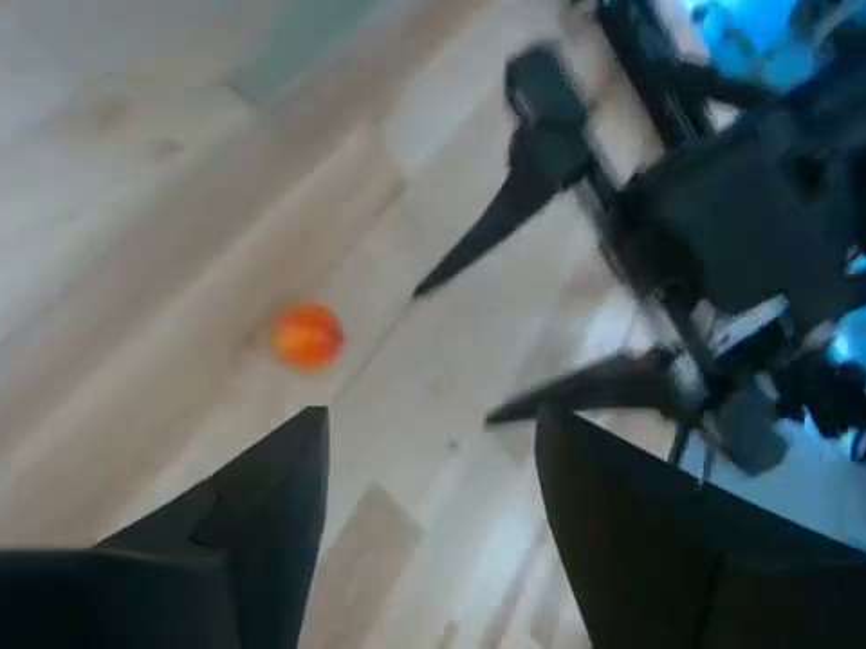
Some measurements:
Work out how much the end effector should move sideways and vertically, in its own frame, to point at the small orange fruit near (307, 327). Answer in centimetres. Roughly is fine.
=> It's 5cm left and 4cm down.
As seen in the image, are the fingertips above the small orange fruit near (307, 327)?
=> No.
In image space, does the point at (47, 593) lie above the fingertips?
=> No.
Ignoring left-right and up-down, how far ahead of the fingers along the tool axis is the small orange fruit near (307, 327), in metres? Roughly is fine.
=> Close to 0.16m.
